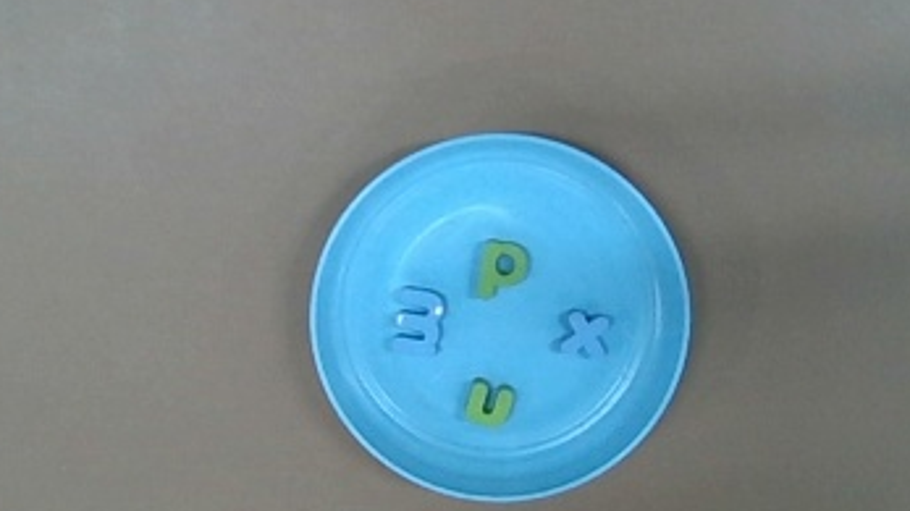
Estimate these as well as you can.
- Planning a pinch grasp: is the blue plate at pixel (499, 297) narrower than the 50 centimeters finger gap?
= Yes
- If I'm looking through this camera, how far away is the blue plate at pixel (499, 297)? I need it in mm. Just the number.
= 558
